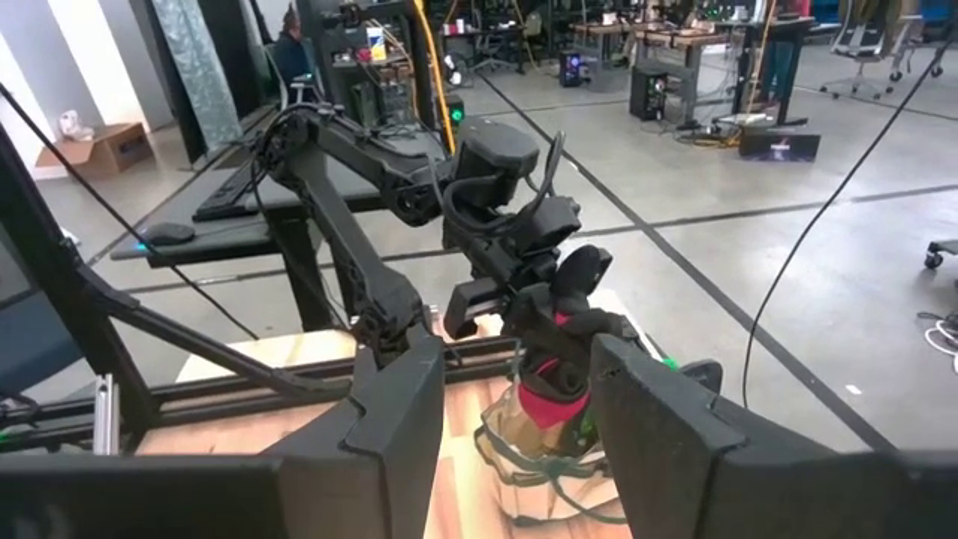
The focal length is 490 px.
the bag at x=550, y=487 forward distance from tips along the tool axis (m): 0.268
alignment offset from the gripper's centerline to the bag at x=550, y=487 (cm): right 6.2, down 30.3
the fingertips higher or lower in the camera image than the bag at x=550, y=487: higher
